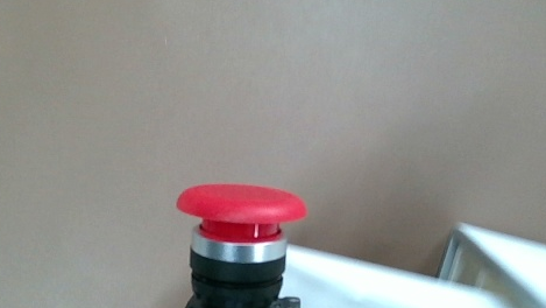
Prompt: How long is the red button @ <240, 203> in reality?
(A) 5.5 cm
(B) 3.6 cm
(C) 2.4 cm
Response: B

Prompt: Give me the depth of the red button @ <240, 203>.
(A) 13.1 cm
(B) 138.2 cm
(C) 63.1 cm
(D) 28.8 cm
Response: A

